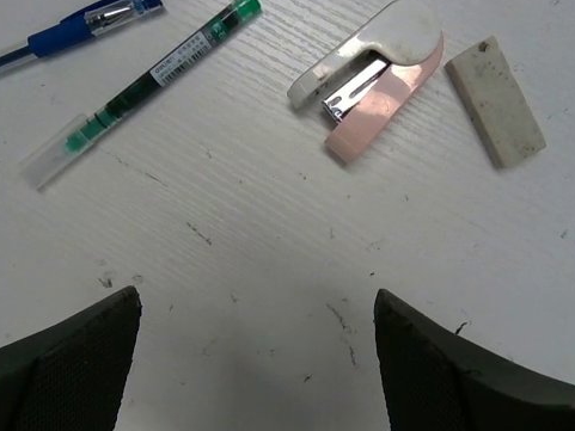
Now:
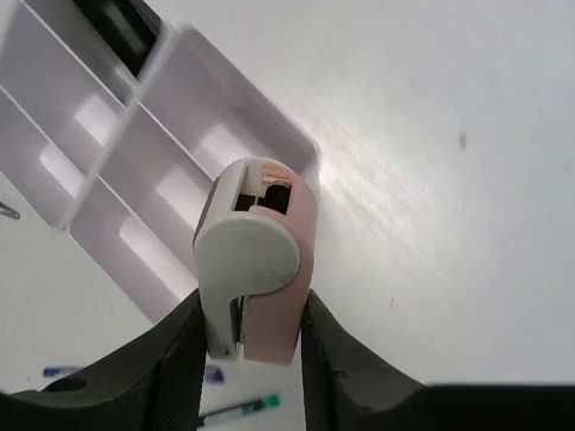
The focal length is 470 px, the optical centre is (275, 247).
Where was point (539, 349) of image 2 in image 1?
out of view
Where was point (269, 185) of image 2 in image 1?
moved
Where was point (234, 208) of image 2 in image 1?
moved
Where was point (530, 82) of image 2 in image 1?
out of view
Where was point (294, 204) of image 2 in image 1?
moved
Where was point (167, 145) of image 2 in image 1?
out of view
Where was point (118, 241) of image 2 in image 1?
out of view
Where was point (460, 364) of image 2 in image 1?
out of view
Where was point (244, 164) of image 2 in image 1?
moved
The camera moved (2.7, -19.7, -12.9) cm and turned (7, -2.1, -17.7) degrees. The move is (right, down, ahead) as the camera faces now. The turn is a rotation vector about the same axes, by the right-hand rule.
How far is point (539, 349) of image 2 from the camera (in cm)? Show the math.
Same point in image 1: out of view, so can't triangulate
Depth ≈ 32.8 cm
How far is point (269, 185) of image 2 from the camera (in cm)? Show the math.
Same point in image 1: it moved, so can't triangulate
Depth ≈ 12.1 cm
